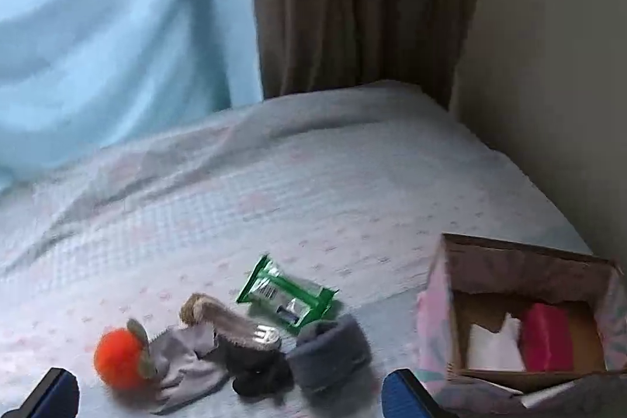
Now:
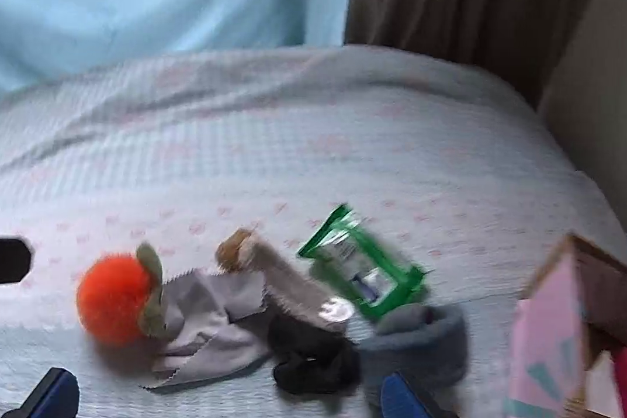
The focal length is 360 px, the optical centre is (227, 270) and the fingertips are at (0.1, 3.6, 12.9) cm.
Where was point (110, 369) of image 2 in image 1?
[127, 406]
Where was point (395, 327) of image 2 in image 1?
[302, 340]
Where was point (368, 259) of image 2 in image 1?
[287, 294]
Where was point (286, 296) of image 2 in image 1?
[233, 333]
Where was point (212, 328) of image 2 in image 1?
[188, 364]
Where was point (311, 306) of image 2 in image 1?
[251, 336]
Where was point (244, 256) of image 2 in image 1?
[197, 314]
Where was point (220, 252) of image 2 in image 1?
[181, 313]
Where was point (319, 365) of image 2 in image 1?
[262, 374]
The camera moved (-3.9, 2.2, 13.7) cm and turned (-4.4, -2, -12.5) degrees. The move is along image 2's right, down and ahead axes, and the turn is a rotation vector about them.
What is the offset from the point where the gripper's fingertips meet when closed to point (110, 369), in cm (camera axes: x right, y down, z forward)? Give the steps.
In image 1: (127, 406)
Lens distortion: too large to triangulate
Depth by eye ≈ 28.0 cm
Right of the camera ≈ -9.8 cm
Down from the camera ≈ 8.2 cm
Offset = (right, down, depth) - fingertips = (-9.8, 8.2, 28.0) - (0.1, 3.6, 12.9) = (-9.9, 4.6, 15.1) cm
Between the fingers? no
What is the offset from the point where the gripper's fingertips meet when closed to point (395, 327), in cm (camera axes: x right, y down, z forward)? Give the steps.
In image 1: (302, 340)
Lens distortion: too large to triangulate
Depth by eye ≈ 22.6 cm
Right of the camera ≈ 11.5 cm
Down from the camera ≈ 3.9 cm
Offset = (right, down, depth) - fingertips = (11.5, 3.9, 22.6) - (0.1, 3.6, 12.9) = (11.4, 0.3, 9.7) cm
Between the fingers? no
